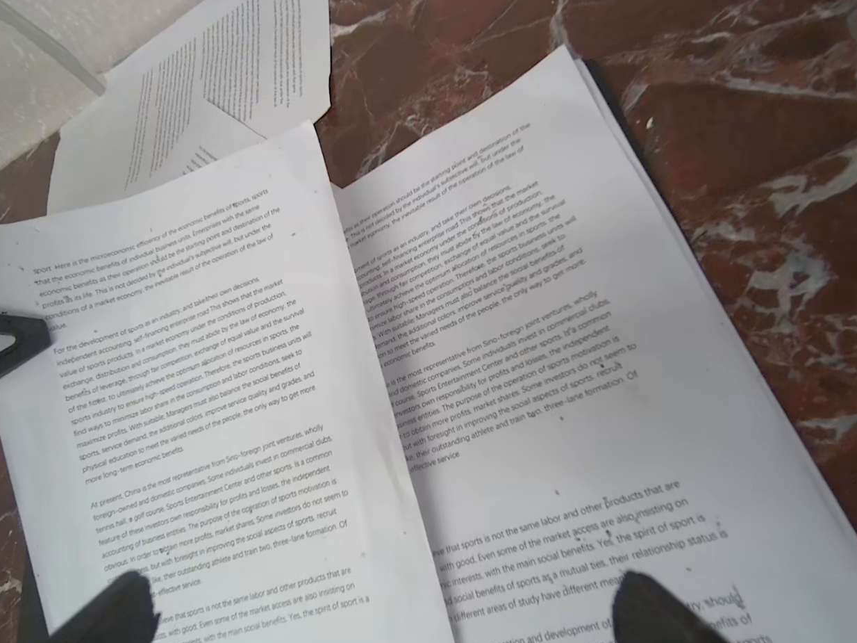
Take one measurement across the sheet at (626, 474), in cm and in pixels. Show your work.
Actual size ≈ 15.4 cm
Opposite edges: (441, 583), (768, 391)
Size in pixels = √((768 − 441)² + (583 − 391)²) = 379 px
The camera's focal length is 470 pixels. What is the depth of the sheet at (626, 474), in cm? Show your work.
Distance from the camera = focal length × actual size ÷ size in pixels = 470 × 15.4 ÷ 379 = 19.1 cm
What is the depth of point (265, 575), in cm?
24.3
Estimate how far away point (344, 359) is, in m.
0.249
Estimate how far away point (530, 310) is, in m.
0.234
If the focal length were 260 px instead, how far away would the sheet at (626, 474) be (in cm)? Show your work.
Distance from the camera = focal length × actual size ÷ size in pixels = 260 × 15.4 ÷ 379 = 10.6 cm
